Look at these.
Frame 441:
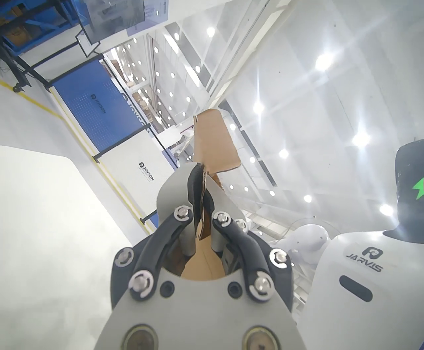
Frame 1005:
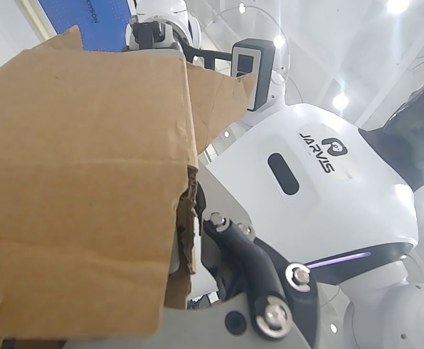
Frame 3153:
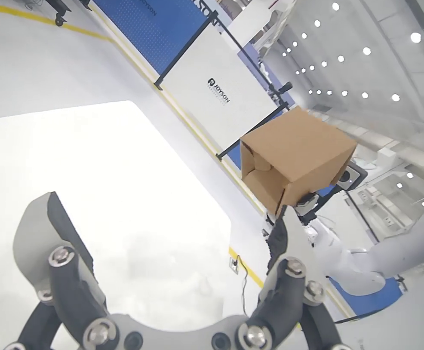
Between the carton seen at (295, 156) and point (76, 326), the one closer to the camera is point (76, 326).
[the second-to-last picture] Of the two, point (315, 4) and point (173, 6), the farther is point (315, 4).
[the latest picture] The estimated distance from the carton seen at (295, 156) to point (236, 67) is 9.7ft.
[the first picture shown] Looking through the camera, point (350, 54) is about 8.1ft away.
